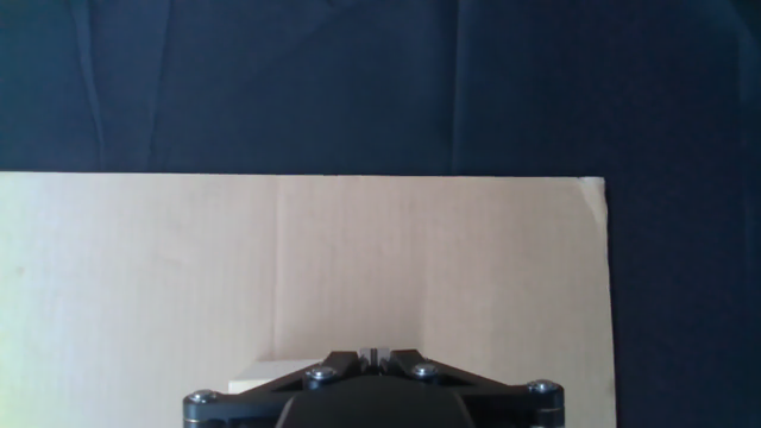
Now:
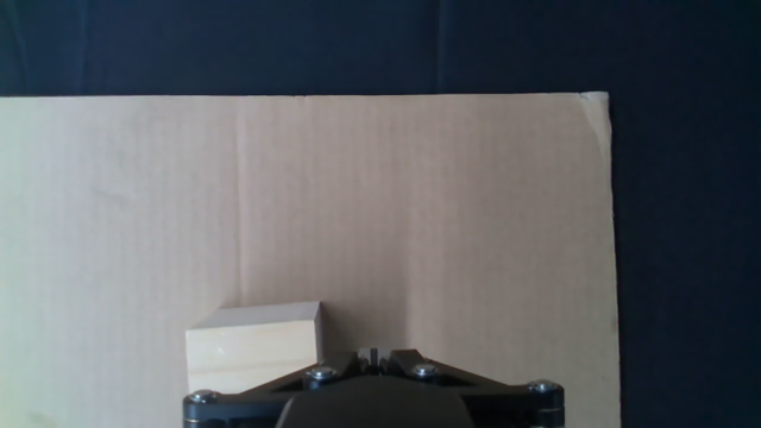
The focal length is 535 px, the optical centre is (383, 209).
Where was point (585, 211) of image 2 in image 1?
[586, 281]
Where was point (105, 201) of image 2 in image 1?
[161, 263]
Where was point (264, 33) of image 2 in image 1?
[304, 123]
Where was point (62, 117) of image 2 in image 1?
[130, 190]
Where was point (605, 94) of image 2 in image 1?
[602, 179]
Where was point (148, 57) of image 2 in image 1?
[205, 141]
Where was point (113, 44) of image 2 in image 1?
[177, 130]
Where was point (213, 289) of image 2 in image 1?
[250, 344]
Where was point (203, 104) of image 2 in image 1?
[250, 180]
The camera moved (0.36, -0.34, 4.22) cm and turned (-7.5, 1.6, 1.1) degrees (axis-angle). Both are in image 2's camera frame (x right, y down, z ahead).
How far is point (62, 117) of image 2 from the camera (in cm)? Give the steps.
In image 1: (130, 190)
Lens distortion: small
Corrected for the turn = (130, 190) rotated by (7.5, -1.6, -1.1) degrees = (107, 124)
Shift in x = 107 − 62 = 45 px
Pixels from centre = 107 − 383 = -276 px
Depth = (focal length × move right − pixels from centre × move ahead) / shift = (535 × 0.36 − (-276) × 4.22) / 45 = (192.6 − (-1164.72)) / 45 = 1357.32 / 45 = 30.2 cm
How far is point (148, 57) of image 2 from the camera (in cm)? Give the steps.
In image 1: (205, 141)
Lens distortion: small
Corrected for the turn = (205, 141) rotated by (7.5, -1.6, -1.1) degrees = (181, 71)
Shift in x = 181 − 148 = 33 px
Pixels from centre = 181 − 383 = -202 px
Depth = (focal length × move right − pixels from centre × move ahead) / shift = (535 × 0.36 − (-202) × 4.22) / 33 = (192.6 − (-852.44)) / 33 = 1045.04 / 33 = 31.7 cm
